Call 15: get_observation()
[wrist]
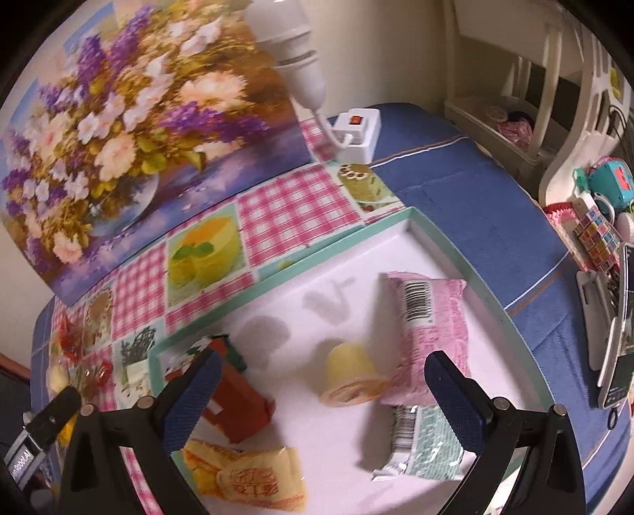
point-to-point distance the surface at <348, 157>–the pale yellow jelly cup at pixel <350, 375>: 10.0 inches
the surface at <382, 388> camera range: 5.6 inches
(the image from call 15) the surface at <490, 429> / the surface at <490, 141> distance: 16.8 inches
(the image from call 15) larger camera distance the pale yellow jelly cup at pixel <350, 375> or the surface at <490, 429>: the pale yellow jelly cup at pixel <350, 375>
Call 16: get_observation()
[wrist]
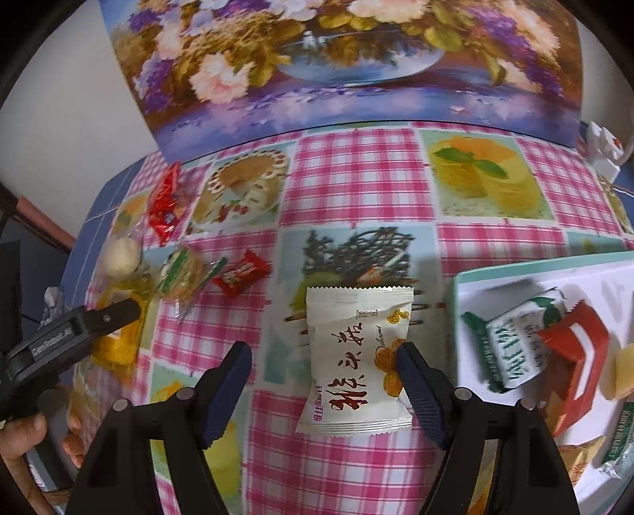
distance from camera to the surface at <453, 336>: 4.3 inches
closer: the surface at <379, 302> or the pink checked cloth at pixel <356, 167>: the surface at <379, 302>
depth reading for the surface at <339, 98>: 8.0 inches
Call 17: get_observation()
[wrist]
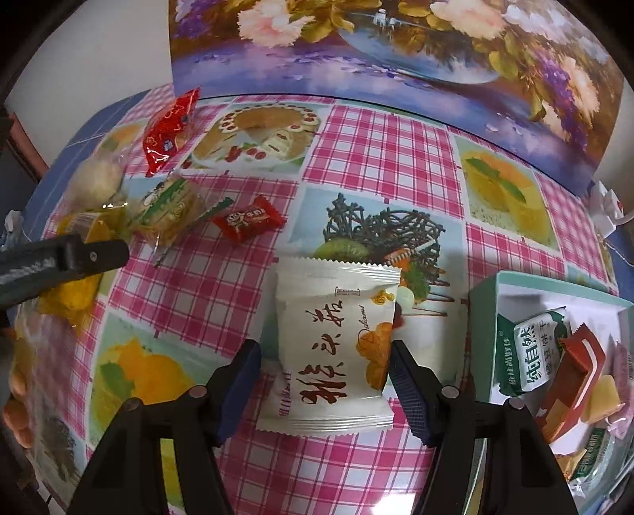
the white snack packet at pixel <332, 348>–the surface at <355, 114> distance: 8.4 inches
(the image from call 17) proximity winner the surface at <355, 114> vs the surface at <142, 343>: the surface at <142, 343>
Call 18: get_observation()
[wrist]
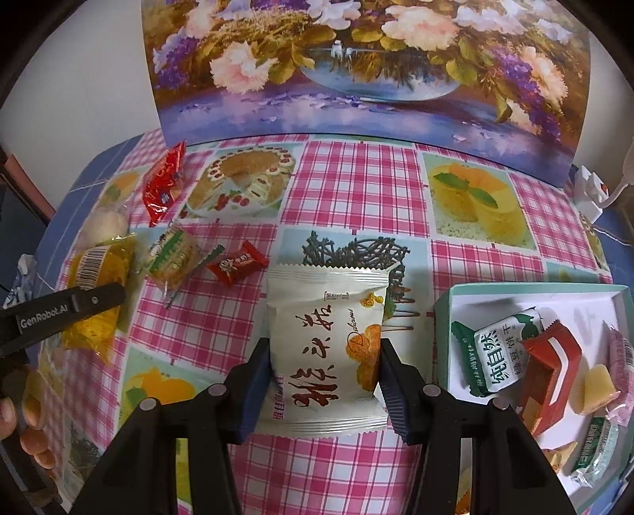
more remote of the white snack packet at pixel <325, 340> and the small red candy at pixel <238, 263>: the small red candy
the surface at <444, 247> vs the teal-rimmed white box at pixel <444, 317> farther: the surface at <444, 247>
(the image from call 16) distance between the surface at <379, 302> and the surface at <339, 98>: 8.5 inches
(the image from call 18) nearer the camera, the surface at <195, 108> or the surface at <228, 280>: the surface at <228, 280>
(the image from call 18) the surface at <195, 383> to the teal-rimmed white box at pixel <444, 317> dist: 6.7 inches
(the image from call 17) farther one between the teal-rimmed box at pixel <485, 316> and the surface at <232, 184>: the surface at <232, 184>
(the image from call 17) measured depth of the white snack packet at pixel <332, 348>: 4.1 inches
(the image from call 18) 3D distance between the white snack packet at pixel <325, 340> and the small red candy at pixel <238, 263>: 3.7 inches
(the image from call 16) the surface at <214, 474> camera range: 5.1 inches
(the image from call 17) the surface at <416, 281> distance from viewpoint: 5.3 inches
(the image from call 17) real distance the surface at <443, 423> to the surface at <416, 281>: 3.5 inches
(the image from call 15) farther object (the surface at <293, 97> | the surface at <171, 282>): the surface at <171, 282>
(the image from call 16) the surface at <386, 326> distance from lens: 4.7 inches
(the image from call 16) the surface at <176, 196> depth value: 7.7 inches
